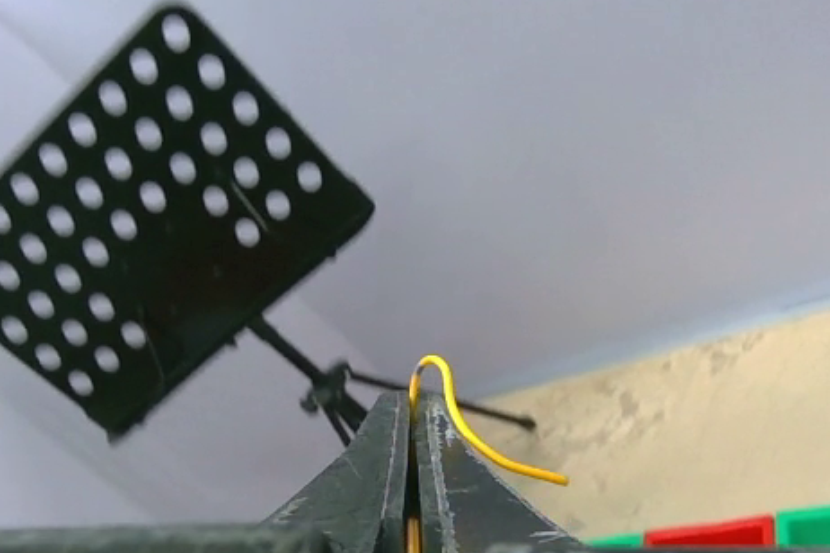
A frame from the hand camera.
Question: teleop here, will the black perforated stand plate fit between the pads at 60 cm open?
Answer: Yes

